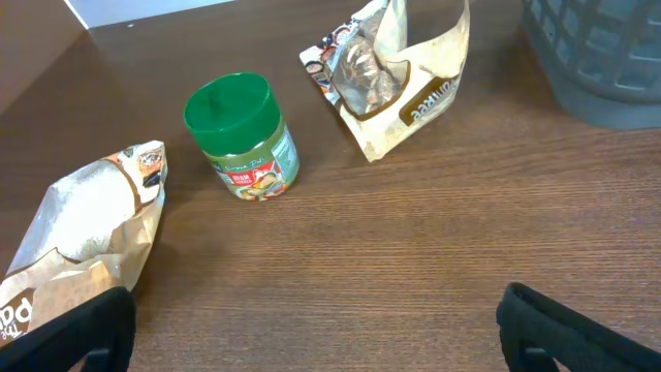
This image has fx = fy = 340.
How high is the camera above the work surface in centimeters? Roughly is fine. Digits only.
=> 22
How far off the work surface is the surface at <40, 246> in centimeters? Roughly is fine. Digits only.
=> 4
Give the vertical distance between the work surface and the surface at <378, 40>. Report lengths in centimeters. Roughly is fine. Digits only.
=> 5
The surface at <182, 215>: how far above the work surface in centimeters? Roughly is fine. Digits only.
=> 0
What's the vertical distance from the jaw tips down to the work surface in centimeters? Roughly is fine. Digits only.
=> 12
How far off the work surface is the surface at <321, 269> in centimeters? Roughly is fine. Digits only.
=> 0
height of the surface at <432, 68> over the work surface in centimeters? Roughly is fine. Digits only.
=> 4
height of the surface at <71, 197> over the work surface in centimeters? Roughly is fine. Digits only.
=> 5
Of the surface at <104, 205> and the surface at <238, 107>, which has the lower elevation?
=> surface at <104, 205>
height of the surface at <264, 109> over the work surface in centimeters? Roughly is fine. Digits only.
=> 8
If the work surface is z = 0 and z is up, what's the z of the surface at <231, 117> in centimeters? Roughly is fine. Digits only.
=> 8
